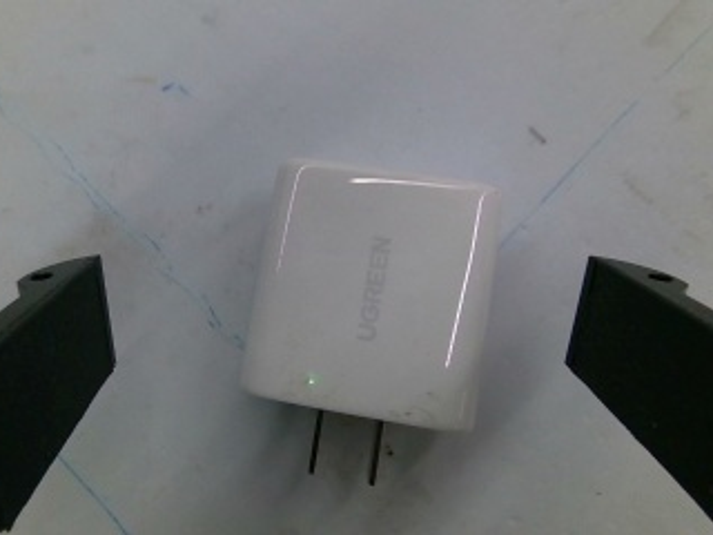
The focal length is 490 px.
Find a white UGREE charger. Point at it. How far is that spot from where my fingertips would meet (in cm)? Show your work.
Where the fingertips would meet: at (339, 276), depth ≈ 11.2 cm
White UGREE charger: at (373, 295), depth ≈ 9.4 cm
Ahead = object depth - fingertip depth = 9.4 - 11.2 = -1.8 cm
Right of the fingertips ≈ 0.5 cm
Down from the fingertips ≈ 0.3 cm
Distance = √(ahead² + right² + down²) = √((-1.8)² + 0.5² + 0.3²) = 1.9 cm
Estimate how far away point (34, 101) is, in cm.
13.4
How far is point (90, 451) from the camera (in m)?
0.122
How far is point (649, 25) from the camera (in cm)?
12.4
